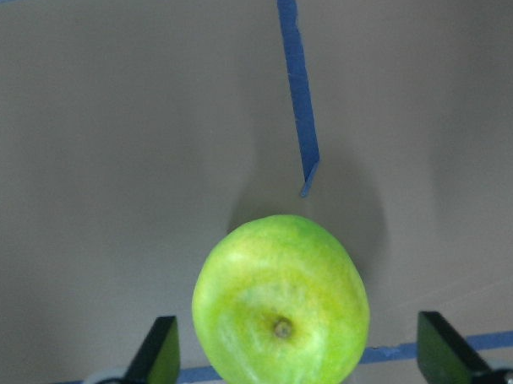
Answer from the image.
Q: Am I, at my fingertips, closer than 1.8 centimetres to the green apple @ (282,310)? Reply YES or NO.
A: YES
